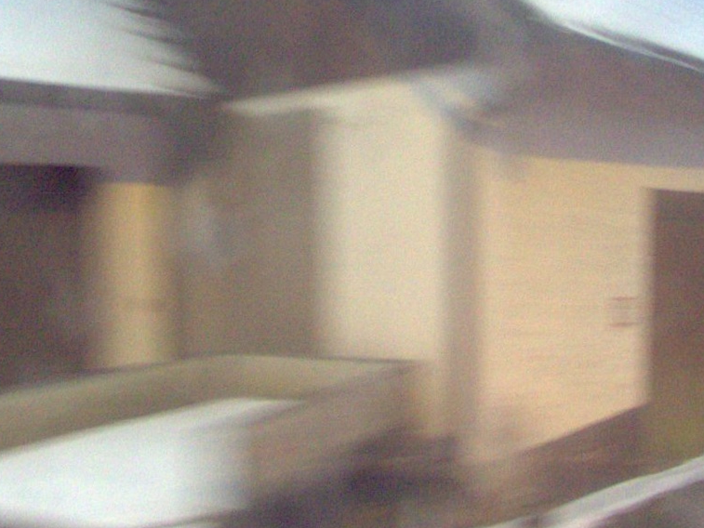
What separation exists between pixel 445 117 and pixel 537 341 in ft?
4.94

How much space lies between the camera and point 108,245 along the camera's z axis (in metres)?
7.08

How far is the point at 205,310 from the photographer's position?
7.20m

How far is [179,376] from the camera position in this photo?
231 inches

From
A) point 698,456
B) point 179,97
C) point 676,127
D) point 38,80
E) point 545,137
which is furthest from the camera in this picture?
point 698,456

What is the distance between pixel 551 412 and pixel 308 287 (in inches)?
71.6

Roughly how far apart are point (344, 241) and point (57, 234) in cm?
223

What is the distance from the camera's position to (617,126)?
690 cm

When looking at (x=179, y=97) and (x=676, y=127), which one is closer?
(x=179, y=97)

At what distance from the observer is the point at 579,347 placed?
21.4 ft

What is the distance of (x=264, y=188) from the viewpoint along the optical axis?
6.77 metres

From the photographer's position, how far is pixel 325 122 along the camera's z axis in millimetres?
6433

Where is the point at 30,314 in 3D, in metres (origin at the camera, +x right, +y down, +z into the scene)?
(-2.39, 0.36, 6.62)

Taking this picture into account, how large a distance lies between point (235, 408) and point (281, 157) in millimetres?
1806

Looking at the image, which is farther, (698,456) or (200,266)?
(698,456)

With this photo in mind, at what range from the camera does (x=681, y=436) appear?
8168mm

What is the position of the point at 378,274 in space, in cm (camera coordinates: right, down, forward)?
(16, 7, 623)

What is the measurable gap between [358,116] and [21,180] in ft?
8.19

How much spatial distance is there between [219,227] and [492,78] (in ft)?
8.04

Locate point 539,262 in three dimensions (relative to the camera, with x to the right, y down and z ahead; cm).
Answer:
(118, -1, 607)

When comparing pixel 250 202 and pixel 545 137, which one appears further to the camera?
pixel 250 202

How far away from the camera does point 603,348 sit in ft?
22.5

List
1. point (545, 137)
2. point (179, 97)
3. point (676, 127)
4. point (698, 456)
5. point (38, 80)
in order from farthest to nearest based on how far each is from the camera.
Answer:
1. point (698, 456)
2. point (676, 127)
3. point (179, 97)
4. point (545, 137)
5. point (38, 80)
